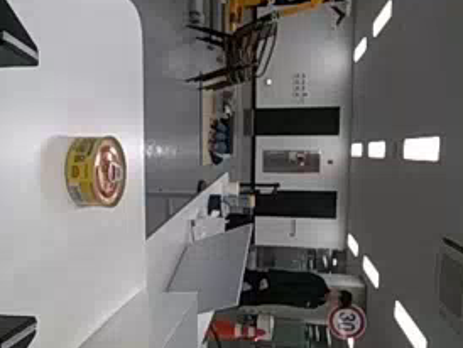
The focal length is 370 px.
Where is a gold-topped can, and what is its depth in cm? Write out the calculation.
Location: (97, 164)
Edge pixels: (96, 139), (96, 205)
Apparent size = 205 - 139 = 66 px
Actual size: about 6.8 cm
Distance from the camera = focal length * actual size / apparent size = 370 * 6.8 / 66 = 38.1 cm
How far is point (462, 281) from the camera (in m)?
3.553
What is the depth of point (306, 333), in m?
10.776
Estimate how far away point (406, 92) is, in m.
5.566
